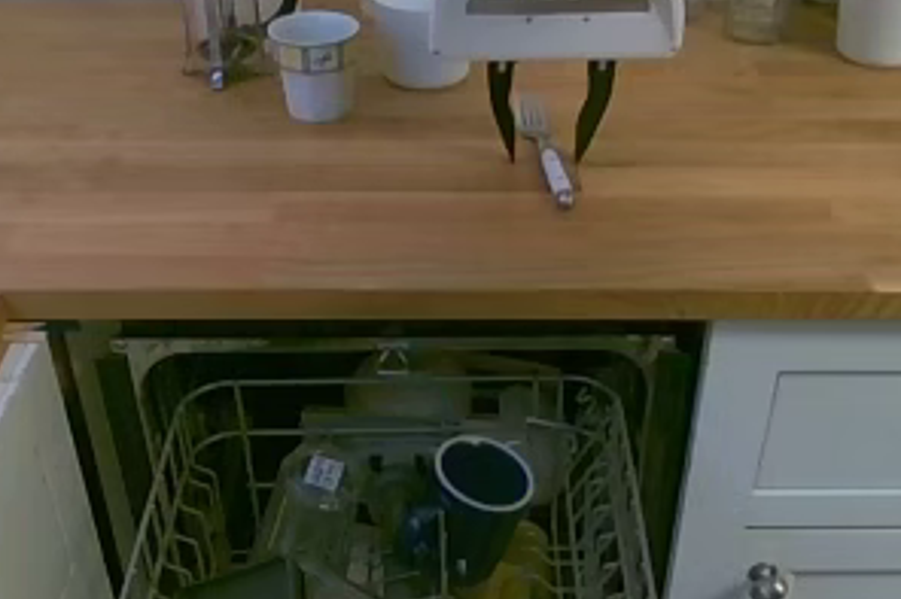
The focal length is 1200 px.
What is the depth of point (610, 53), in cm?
94.6
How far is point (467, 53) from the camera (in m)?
0.95
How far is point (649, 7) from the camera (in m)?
0.92
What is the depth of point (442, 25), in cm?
93.0
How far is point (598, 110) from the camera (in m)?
0.99
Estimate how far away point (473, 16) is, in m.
0.93
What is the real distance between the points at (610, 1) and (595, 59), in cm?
5.1
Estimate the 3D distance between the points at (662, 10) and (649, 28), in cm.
1.7
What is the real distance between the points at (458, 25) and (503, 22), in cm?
3.5
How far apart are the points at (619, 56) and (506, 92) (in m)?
0.10
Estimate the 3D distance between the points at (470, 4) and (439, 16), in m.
0.03
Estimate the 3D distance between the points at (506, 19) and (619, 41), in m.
0.09
